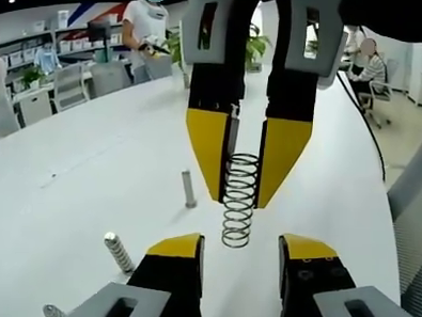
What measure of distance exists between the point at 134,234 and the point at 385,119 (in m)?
3.490

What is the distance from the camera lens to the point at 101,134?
0.591m

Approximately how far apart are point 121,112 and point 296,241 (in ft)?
2.600

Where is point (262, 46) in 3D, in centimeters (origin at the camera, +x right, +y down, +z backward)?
(19.4, -44.2, -79.8)

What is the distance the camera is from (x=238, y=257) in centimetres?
22.9

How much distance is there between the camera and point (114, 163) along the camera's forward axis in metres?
0.437

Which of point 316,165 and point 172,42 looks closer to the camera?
point 316,165

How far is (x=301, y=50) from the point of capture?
86 millimetres

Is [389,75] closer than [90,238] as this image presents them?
No

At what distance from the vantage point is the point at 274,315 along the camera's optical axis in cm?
16.3

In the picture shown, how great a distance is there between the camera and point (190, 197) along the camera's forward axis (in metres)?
0.304

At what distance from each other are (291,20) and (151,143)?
0.457 metres

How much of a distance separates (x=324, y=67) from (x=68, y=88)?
3133 mm

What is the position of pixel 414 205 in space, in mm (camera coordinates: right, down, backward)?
(279, 78, -216)

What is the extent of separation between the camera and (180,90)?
39.96 inches

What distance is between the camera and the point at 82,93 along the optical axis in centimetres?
259.7

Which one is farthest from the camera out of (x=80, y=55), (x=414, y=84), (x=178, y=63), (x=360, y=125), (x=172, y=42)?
(x=80, y=55)
